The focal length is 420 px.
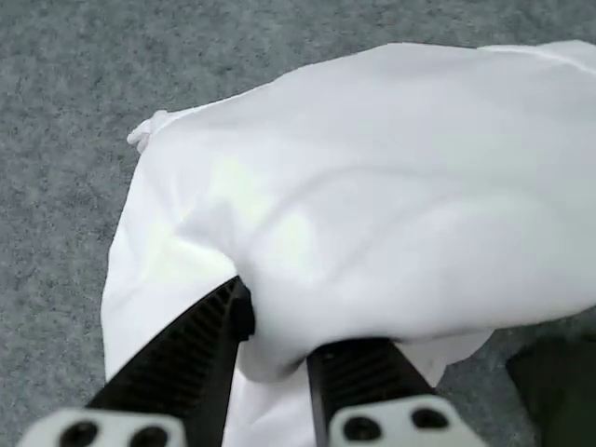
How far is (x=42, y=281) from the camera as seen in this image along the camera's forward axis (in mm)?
316

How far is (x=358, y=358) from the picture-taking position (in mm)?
96

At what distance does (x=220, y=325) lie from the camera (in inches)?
4.23

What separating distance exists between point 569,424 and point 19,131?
42.0 centimetres

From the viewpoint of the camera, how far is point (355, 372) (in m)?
0.09

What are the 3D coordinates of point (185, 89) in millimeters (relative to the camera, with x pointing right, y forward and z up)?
(-72, 305, 92)

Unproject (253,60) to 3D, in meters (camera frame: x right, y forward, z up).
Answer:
(-0.023, 0.296, 0.111)

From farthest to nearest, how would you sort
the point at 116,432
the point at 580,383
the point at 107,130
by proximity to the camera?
1. the point at 107,130
2. the point at 580,383
3. the point at 116,432

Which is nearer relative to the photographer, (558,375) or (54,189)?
(558,375)

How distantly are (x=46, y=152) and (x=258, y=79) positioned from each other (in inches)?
6.73

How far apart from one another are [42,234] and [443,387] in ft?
0.99

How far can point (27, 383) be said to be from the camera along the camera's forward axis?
0.32 metres

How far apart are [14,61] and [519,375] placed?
1.384 ft

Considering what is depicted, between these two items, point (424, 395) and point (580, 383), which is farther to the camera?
point (580, 383)

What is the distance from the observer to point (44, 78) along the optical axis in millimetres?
326

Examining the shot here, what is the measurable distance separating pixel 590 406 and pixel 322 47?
0.27 meters

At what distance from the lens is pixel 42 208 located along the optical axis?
1.048 ft

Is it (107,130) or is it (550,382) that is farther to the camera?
(107,130)

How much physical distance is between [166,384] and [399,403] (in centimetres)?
4.6

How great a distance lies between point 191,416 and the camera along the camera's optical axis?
80 mm

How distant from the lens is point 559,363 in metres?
0.25

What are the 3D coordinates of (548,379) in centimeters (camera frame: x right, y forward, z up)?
(15.3, 24.8, -9.4)

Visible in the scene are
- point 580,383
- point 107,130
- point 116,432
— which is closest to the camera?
point 116,432
